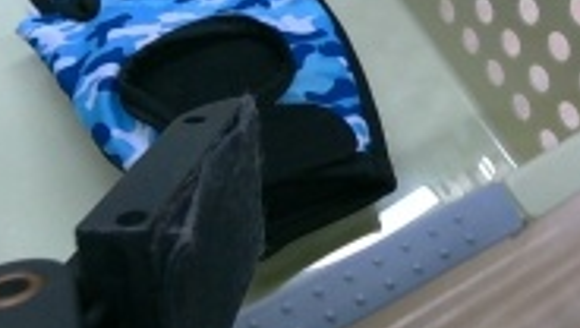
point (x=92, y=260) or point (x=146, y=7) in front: point (x=92, y=260)
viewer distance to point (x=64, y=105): 23.5 centimetres
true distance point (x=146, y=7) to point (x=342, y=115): 7.4 centimetres
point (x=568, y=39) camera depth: 18.4 centimetres
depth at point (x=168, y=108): 19.8 centimetres
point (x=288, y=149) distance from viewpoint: 19.2 centimetres
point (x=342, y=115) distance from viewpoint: 20.6 centimetres
